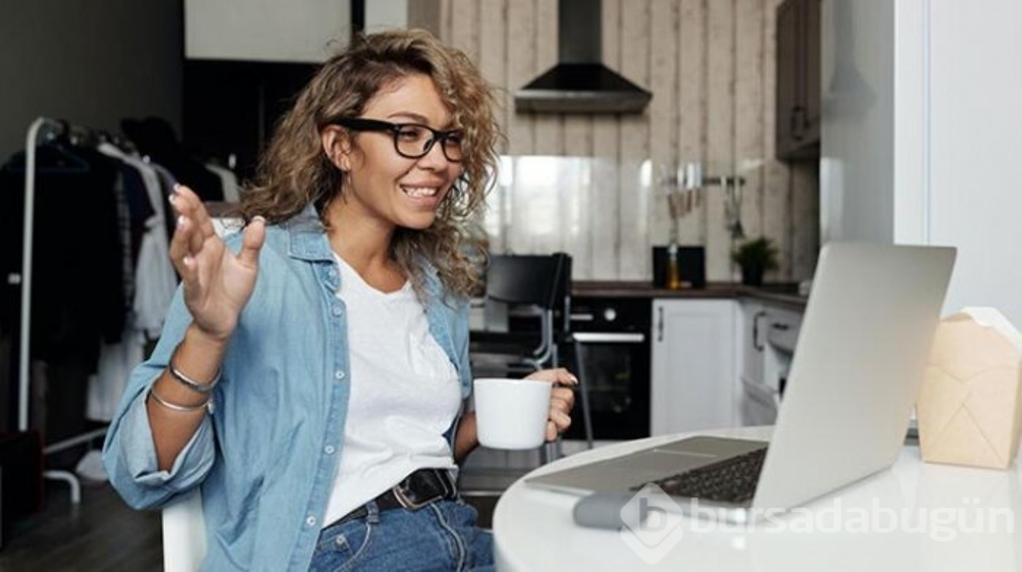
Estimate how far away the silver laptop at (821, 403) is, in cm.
82.2
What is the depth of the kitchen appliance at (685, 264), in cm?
466.0
